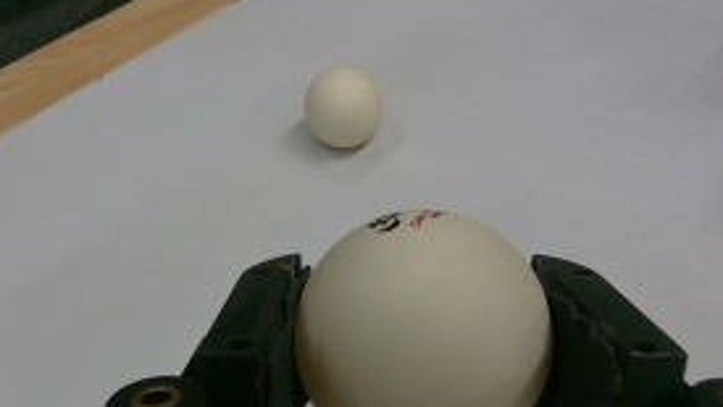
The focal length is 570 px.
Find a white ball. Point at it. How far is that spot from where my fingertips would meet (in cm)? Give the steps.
Where the fingertips would meet: pixel (411, 322), depth ≈ 11.4 cm
White ball: pixel (421, 340), depth ≈ 6.8 cm
Ahead = object depth - fingertip depth = 6.8 - 11.4 = -4.6 cm
Right of the fingertips ≈ -0.3 cm
Down from the fingertips ≈ -0.1 cm
Total distance = sqrt(ahead^2 + right^2 + down^2) = sqrt((-4.6)^2 + (-0.3)^2 + (-0.1)^2) = 4.6 cm
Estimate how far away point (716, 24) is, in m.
0.366
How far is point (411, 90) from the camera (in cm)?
33.3
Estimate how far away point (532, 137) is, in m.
0.306
